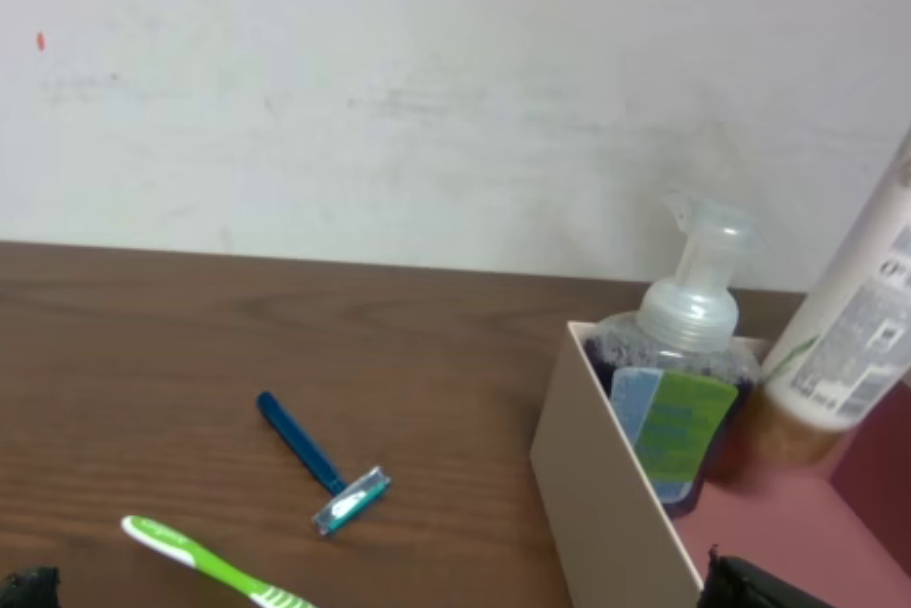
> If the gripper slid straight sideways into the bottle at 680,376, which side of the bottle at 680,376, as the camera sees it, would take the hit, right or left?
left
> Camera's view: is rightward or leftward the way to push the blue ribbed handle so it ends up touching the bottle at 680,376?
rightward
> Sliding the camera sideways to get the blue ribbed handle out of the shot quickest, which way should it move, right or left?
right
